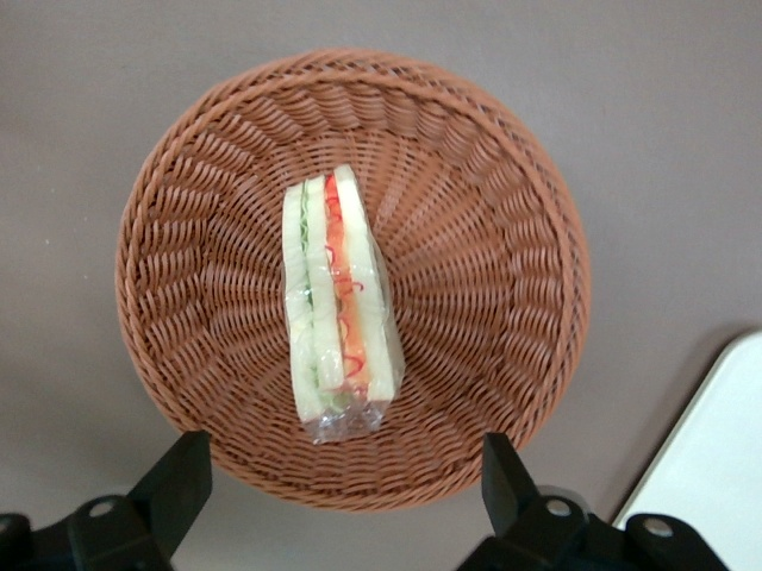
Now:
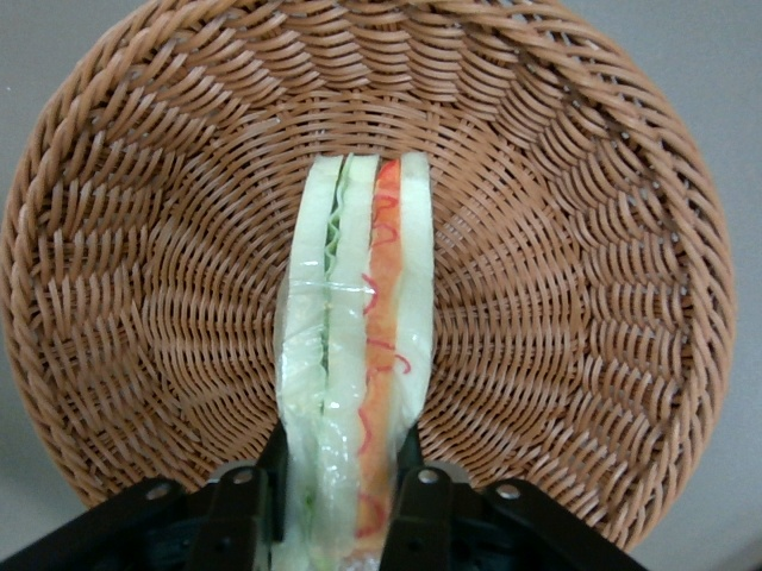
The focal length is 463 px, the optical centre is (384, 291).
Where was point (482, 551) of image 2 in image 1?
on the gripper
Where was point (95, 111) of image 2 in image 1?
[149, 209]
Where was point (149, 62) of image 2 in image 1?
[171, 169]
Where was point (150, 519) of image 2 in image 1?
on the gripper
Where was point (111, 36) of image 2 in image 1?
[147, 163]
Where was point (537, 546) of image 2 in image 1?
on the gripper
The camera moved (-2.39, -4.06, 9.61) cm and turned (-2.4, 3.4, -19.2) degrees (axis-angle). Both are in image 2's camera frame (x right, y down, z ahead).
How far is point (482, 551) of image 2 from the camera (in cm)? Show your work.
In image 1: it moves with the camera, so can't triangulate
Depth ≈ 10.4 cm
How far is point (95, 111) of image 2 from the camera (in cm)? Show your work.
In image 1: (149, 209)
Lens distortion: small
Corrected for the turn = (149, 209) rotated by (2.4, -3.4, 19.2) degrees = (156, 105)
Shift in x = 156 - 95 = 61 px
Pixels from centre = 156 - 384 = -228 px
Depth = (focal length * move right - pixels from centre * move ahead) / shift = (463 * (-2.39) - (-228) * 9.61) / 61 = (-1106.57 - (-2191.08)) / 61 = 1084.51 / 61 = 17.8 cm
